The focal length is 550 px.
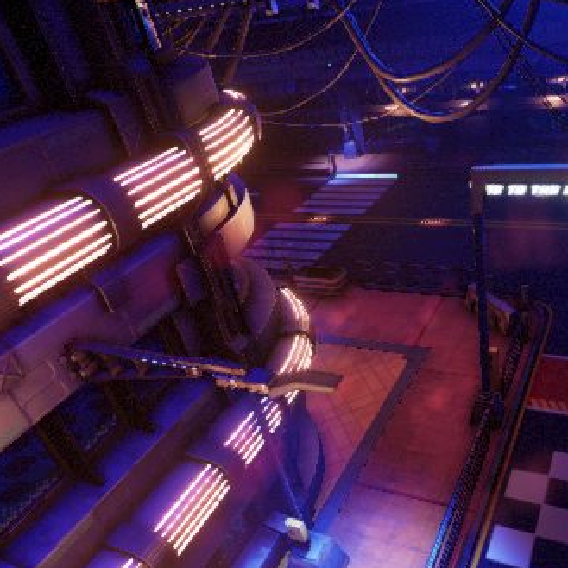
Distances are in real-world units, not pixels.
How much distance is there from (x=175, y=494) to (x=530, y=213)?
2292cm

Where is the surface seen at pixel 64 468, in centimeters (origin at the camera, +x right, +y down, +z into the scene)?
(-319, 280, 865)

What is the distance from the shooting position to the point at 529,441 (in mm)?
13844

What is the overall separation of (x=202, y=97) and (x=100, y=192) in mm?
3603

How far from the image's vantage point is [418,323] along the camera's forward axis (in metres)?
19.7

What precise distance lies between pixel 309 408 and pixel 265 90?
29.6 m

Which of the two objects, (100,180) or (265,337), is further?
(265,337)

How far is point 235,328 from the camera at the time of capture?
10.5 meters

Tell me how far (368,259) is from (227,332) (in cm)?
1617

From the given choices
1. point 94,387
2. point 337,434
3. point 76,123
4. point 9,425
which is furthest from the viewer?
point 337,434

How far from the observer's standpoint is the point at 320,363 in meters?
19.1

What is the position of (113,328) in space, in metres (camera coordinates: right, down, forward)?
(-2.38, 0.70, 8.51)

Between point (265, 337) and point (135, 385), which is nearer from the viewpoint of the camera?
point (135, 385)

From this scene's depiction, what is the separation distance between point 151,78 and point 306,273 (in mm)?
15690

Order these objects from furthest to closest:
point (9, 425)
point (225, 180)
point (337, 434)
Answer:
point (337, 434)
point (225, 180)
point (9, 425)

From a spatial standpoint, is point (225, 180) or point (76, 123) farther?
point (225, 180)

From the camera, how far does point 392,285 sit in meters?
22.6

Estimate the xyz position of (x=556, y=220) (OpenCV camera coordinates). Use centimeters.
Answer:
(1284, -302, 2470)

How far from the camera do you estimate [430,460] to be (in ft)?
45.9

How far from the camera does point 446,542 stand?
11.1 metres

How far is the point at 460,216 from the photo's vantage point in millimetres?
27424

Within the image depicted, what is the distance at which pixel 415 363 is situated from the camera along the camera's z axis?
58.2ft

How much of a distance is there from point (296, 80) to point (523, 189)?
31.5m
